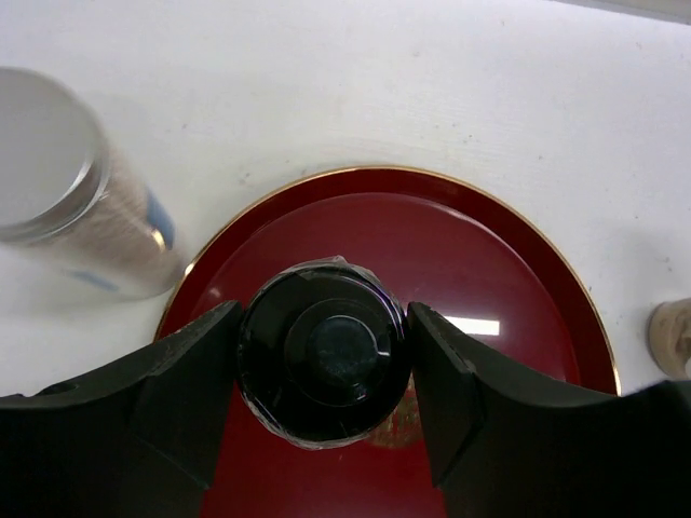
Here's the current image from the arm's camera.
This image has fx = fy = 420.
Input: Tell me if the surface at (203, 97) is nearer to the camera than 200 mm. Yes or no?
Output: No
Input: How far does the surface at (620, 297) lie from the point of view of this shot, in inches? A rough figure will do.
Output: 13
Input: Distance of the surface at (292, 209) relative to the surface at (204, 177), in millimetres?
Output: 67
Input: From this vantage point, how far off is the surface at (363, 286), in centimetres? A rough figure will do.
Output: 13
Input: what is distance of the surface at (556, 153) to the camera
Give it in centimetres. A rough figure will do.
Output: 35
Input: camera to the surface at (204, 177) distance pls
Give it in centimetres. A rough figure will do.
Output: 30
